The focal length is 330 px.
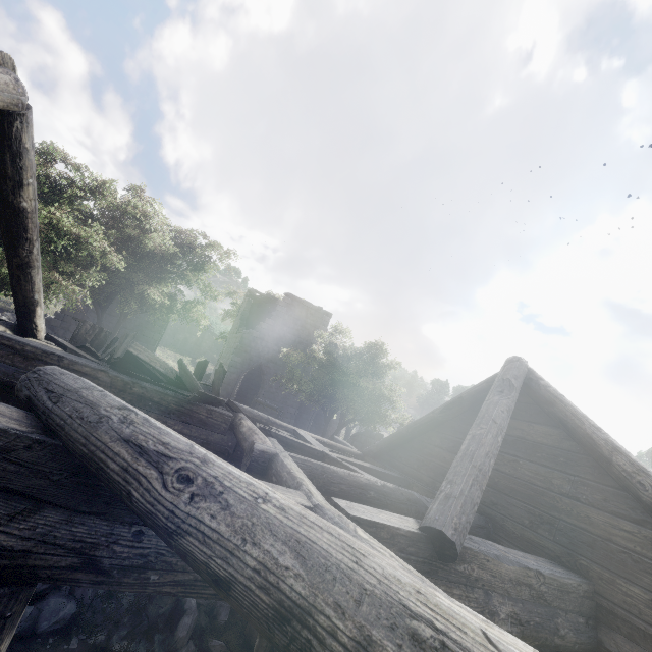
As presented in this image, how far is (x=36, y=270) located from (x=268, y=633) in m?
7.09

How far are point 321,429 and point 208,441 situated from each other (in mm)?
24801

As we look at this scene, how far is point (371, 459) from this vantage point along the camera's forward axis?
964 cm

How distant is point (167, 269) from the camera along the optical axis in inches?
639

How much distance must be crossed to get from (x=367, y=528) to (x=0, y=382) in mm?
6000

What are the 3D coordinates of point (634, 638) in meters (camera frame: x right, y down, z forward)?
(3.80, 3.85, 4.02)

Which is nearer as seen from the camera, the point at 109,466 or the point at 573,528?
the point at 109,466

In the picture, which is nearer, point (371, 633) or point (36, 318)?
point (371, 633)

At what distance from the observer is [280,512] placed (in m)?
1.35

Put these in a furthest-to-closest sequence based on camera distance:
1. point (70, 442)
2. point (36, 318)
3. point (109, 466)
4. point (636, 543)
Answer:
point (36, 318)
point (636, 543)
point (70, 442)
point (109, 466)

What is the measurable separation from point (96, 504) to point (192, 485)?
4.48 feet

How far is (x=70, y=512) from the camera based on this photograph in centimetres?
224

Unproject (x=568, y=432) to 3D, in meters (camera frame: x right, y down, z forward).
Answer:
(4.11, 1.80, 5.51)

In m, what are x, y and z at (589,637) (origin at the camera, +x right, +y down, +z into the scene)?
(3.38, 3.99, 4.18)

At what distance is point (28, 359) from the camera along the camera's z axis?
538 cm

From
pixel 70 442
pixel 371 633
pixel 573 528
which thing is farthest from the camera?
pixel 573 528

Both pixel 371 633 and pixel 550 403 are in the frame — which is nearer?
pixel 371 633

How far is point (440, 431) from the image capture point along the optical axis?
26.6ft

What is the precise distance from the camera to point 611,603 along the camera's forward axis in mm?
4258

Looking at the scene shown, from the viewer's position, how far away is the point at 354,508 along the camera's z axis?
11.4 feet

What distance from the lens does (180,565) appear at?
2447 millimetres

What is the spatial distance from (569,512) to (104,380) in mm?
7983

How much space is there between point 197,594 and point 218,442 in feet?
13.3
